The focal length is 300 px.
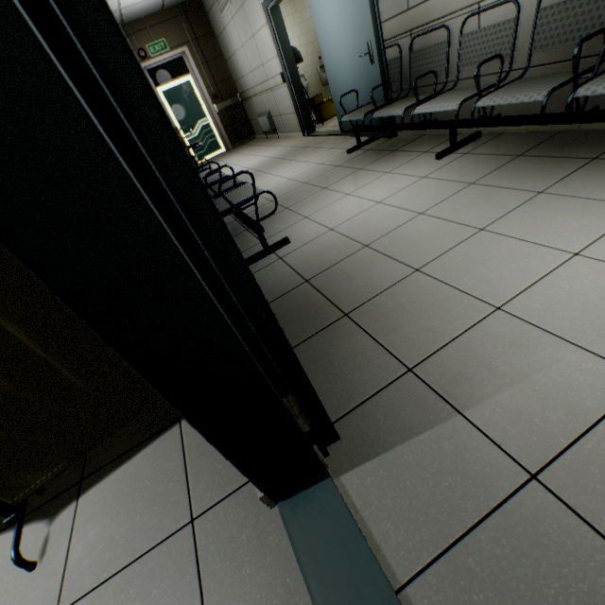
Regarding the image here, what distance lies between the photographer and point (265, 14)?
534cm

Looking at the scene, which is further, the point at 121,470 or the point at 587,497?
the point at 121,470

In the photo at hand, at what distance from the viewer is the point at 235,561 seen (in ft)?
3.12

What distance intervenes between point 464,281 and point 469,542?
3.68 feet

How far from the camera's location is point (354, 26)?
3.56 metres

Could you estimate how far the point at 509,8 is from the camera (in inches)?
93.7

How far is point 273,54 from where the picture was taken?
5836 mm

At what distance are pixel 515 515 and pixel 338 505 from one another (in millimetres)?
481

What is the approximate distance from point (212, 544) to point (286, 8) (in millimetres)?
11403

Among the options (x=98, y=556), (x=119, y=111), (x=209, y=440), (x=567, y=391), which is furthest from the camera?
(x=98, y=556)

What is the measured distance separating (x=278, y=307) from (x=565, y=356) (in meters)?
1.40

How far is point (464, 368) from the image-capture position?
1.18 m

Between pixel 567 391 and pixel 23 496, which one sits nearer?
pixel 567 391

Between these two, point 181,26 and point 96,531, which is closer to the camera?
point 96,531

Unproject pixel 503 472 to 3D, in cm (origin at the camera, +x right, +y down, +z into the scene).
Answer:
(59, 50, 89)

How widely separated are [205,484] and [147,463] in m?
0.36

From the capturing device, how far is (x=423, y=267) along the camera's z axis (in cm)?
175

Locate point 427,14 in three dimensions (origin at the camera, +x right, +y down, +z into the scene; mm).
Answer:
(1199, -2756, 2896)

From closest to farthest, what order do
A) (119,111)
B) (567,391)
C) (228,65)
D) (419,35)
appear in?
(119,111)
(567,391)
(419,35)
(228,65)

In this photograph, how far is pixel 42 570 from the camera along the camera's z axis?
114 cm

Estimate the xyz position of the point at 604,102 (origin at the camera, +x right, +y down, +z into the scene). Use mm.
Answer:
(2184, -1446, 2188)

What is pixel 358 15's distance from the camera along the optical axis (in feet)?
11.2

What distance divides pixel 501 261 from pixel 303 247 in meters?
1.38
